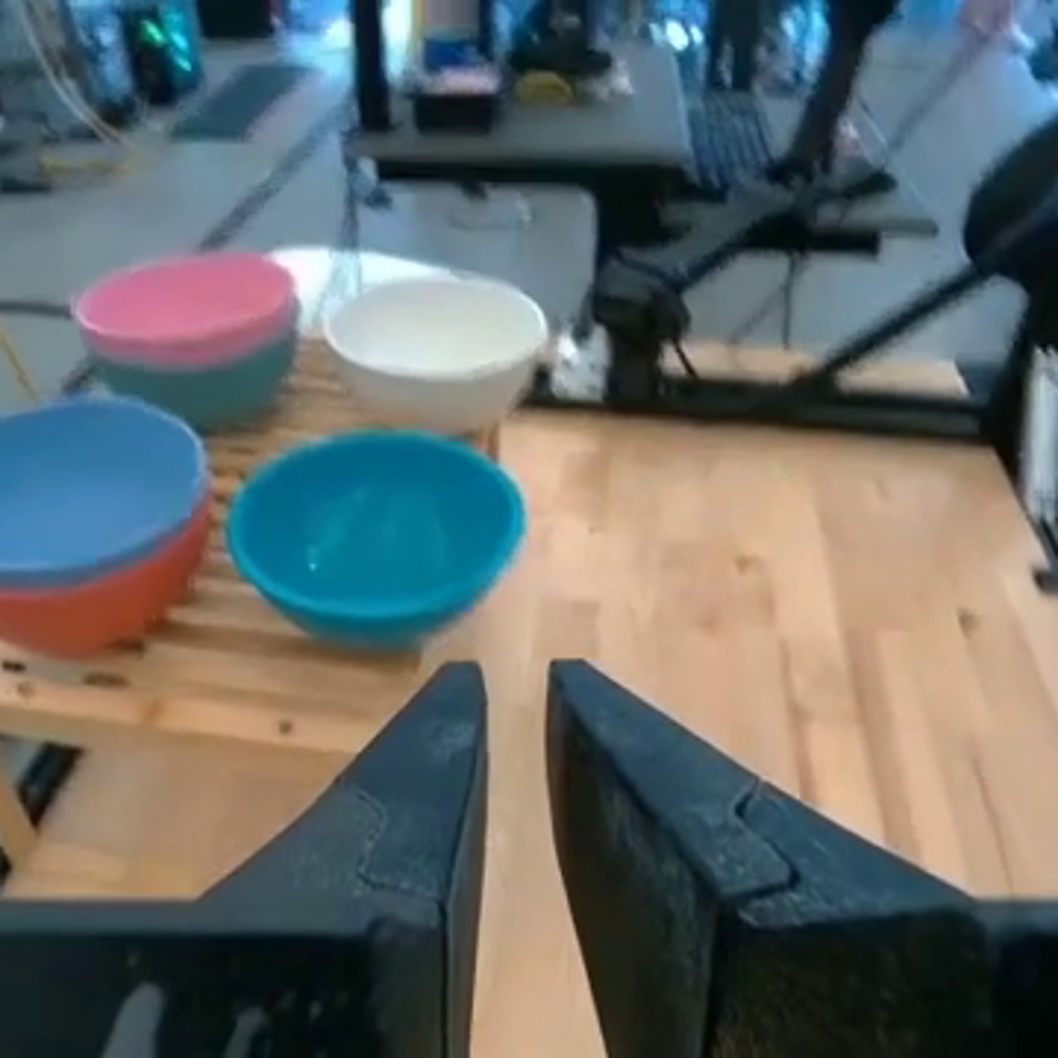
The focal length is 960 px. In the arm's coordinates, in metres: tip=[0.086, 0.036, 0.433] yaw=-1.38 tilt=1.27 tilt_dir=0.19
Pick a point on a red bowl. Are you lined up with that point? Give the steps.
Red bowl: pixel (72, 609)
Where the gripper would land if it went straight down: below the image
Gap right in the image ≈ -0.181 m
Gap up in the image ≈ 0.256 m
Image right, in the arm's axes = (cos(yaw), sin(yaw)) = (cos(-1.38), sin(-1.38)) = (0.190, -0.982)
Image up, in the arm's axes = (-sin(yaw), cos(yaw)) = (0.982, 0.190)
Move = gap right · image right + gap up · image up = -0.181 · (0.190, -0.982) + 0.256 · (0.982, 0.190) = (0.217, 0.226) m
New position = tip + move = (0.086, 0.036) + (0.217, 0.226) = (0.303, 0.262) m
Length of the move = √(0.217² + 0.226²) = 0.313 m
Lined up (within 0.02 m)? 0.313 ≥ 0.02, so no
